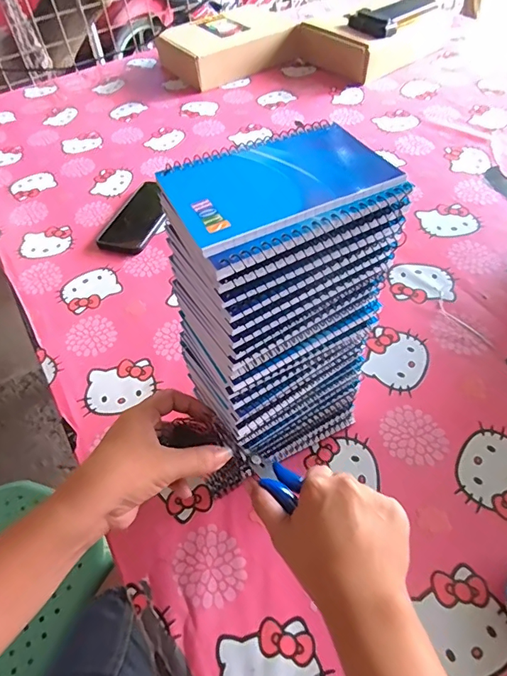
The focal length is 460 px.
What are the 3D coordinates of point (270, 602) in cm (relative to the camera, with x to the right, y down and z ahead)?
(1.4, 22.0, 38.5)

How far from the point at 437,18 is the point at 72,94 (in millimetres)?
840

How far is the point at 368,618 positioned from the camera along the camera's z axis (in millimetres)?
265

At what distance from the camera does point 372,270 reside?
0.316 metres

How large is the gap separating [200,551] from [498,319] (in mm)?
429

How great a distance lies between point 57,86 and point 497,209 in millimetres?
998

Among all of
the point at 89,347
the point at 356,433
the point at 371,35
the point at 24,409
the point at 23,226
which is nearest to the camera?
the point at 356,433

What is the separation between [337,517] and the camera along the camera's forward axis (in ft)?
0.981

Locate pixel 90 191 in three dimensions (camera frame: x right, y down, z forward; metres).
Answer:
(-0.281, -0.253, 0.797)

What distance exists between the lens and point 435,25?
3.412 ft

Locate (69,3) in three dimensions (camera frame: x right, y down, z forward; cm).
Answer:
(-43.3, -78.4, 108.6)

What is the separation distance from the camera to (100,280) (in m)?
0.655

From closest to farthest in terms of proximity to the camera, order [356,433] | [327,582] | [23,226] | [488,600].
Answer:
1. [327,582]
2. [488,600]
3. [356,433]
4. [23,226]

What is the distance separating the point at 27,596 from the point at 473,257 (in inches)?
24.36

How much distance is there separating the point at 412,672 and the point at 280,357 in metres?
0.194

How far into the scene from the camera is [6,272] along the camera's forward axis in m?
0.685

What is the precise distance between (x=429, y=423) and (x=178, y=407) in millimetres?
264

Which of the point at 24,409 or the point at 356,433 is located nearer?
the point at 356,433

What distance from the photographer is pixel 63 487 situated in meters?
0.315

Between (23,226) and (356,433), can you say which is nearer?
(356,433)

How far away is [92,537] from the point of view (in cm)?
31.8

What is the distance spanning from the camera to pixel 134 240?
0.692 meters

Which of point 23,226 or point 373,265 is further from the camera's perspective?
point 23,226
